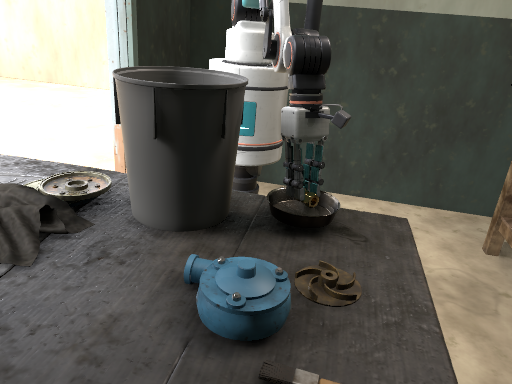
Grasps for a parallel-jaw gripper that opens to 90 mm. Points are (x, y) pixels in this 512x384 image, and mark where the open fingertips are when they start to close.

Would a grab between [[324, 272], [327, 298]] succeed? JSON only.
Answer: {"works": true}

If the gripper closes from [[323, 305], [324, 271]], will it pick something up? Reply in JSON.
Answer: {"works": true}

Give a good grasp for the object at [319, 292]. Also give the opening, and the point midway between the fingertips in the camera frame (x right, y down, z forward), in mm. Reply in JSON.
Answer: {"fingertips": [[349, 274], [351, 307]], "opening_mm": 85, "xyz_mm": [143, 149, 605]}

